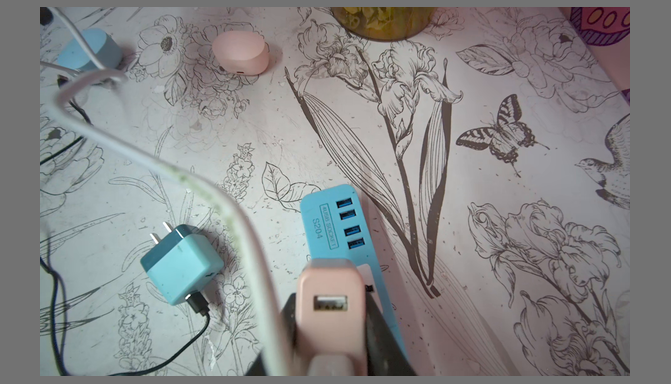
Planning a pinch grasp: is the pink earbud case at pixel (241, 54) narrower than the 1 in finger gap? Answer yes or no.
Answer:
no
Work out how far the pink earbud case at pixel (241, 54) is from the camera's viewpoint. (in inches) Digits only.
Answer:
8.9
